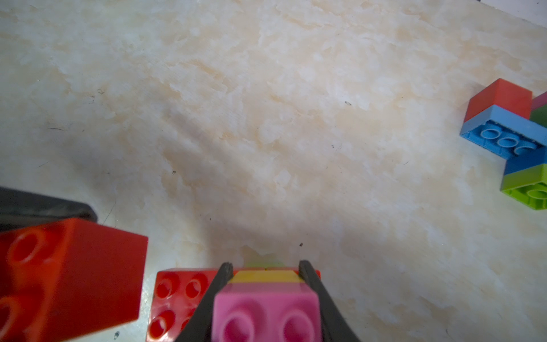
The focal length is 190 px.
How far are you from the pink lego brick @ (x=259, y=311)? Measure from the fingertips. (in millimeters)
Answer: 42 mm
